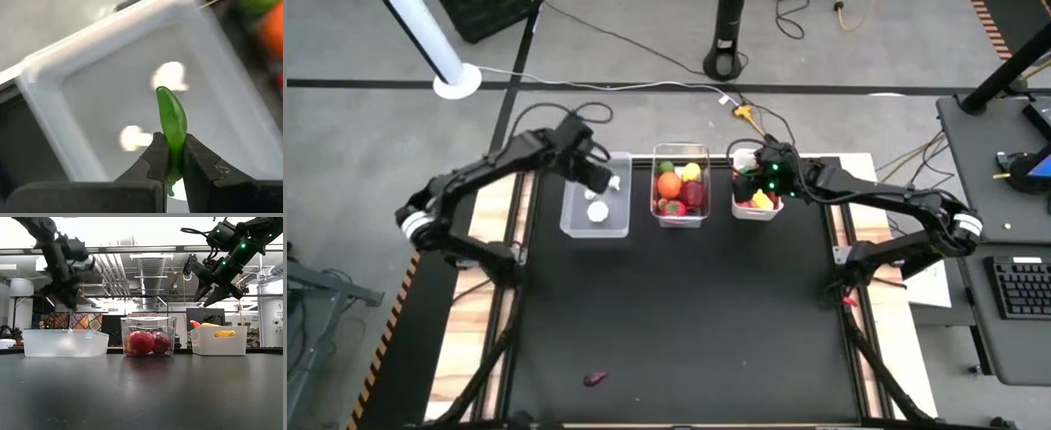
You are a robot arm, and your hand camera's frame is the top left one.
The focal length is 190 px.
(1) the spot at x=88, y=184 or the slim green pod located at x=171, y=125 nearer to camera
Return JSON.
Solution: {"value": "spot at x=88, y=184"}
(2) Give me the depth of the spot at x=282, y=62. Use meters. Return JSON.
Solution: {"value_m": 0.234}
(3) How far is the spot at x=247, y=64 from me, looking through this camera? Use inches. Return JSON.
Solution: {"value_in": 9.7}
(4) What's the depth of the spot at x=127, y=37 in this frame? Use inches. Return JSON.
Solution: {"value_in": 8.8}
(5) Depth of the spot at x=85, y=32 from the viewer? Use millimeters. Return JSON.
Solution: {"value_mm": 190}
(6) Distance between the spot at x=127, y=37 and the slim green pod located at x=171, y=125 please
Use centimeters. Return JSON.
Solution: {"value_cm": 15.5}
